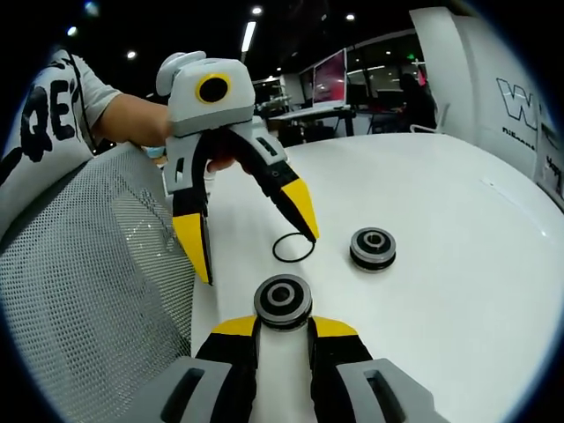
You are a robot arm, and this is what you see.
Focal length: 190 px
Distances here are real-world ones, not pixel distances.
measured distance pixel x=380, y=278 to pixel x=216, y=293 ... 5.7 inches
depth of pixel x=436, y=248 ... 5.6 inches
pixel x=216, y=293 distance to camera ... 6.1 inches
